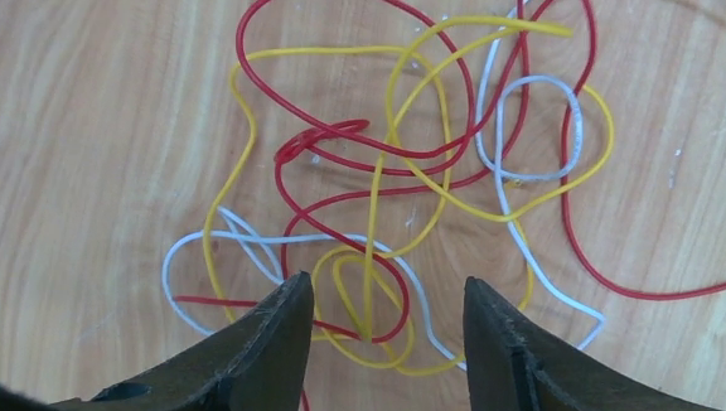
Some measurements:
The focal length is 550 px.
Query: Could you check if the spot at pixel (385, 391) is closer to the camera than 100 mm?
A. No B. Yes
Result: A. No
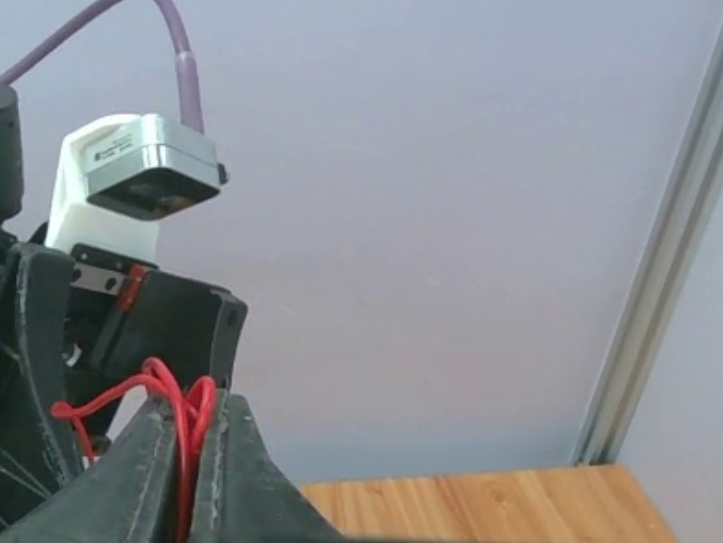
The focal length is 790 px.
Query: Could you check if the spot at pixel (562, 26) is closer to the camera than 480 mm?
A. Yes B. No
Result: B. No
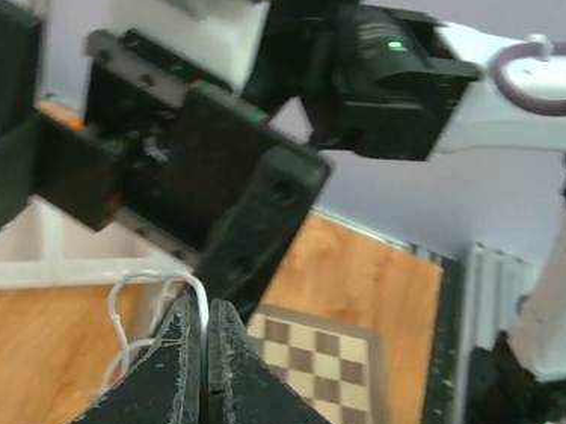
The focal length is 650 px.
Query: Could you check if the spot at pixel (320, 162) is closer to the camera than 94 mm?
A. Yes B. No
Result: B. No
